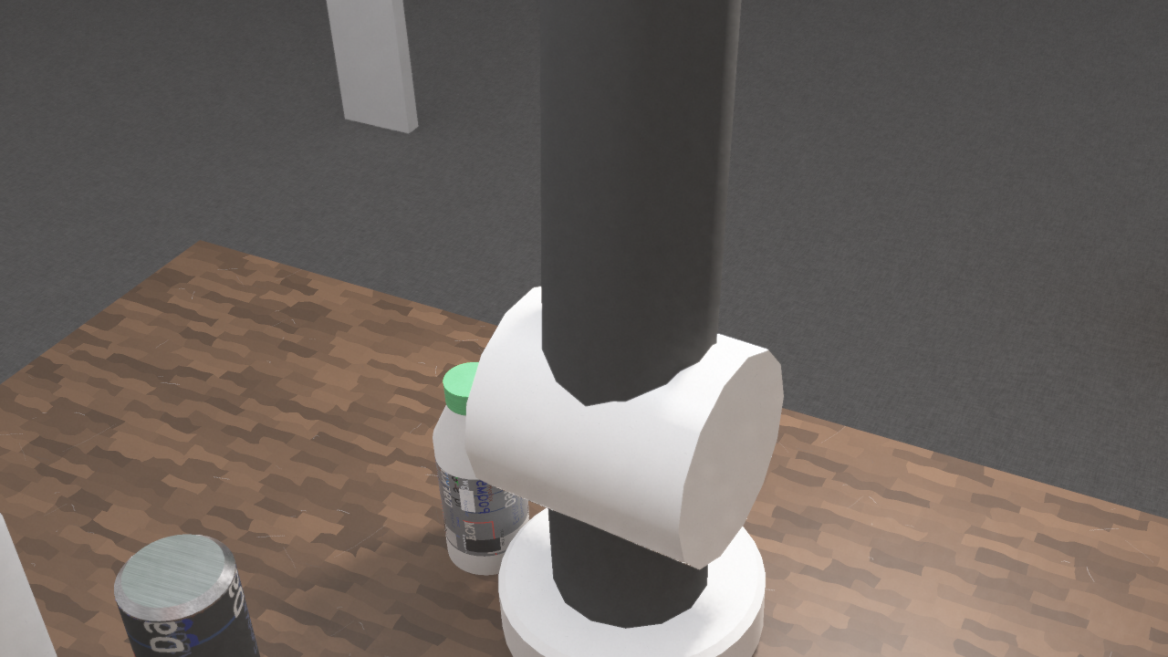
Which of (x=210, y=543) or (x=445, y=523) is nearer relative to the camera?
(x=210, y=543)

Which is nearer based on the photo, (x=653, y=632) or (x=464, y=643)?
(x=653, y=632)

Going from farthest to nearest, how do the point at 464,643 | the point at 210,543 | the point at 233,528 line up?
the point at 233,528 → the point at 464,643 → the point at 210,543

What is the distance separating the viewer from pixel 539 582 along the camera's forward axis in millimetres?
736

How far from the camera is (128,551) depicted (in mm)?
818

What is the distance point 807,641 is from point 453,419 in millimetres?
223

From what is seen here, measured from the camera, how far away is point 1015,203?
8.715ft

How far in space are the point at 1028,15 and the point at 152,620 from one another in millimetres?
3163

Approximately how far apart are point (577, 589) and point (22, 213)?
238.5cm

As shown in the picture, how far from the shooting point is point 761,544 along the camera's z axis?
2.629ft

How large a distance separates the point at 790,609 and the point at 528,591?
0.146m

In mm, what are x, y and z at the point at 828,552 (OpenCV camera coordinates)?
(139, 128, 794)

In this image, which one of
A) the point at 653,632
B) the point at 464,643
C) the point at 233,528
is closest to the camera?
the point at 653,632

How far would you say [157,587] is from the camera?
607 mm

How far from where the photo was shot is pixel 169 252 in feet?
8.662

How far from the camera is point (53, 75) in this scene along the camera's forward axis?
3.315 metres

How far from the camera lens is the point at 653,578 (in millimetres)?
689

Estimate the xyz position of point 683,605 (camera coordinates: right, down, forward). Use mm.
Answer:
(51, 142, 712)

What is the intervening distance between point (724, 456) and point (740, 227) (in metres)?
2.013

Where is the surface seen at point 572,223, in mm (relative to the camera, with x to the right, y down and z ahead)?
(-5, -45, 593)

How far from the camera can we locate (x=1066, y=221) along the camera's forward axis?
2598 millimetres

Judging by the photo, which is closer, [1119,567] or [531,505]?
[1119,567]

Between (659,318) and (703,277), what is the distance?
27 mm
